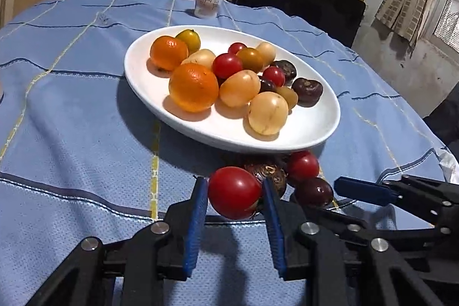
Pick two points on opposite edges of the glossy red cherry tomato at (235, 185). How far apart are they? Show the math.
Actual size ≈ 2.8 cm
Opposite edges: (235, 166), (235, 219)
Apparent size = 219 - 166 = 53 px
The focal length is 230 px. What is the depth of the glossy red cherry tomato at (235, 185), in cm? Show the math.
Depth = focal length · actual size / apparent size = 230 · 2.8 / 53 = 12.2 cm
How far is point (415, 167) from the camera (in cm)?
27.1
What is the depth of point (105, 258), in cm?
6.2
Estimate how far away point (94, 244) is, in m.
0.061
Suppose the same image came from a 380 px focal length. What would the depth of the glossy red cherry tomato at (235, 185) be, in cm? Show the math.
Depth = focal length · actual size / apparent size = 380 · 2.8 / 53 = 20.1 cm
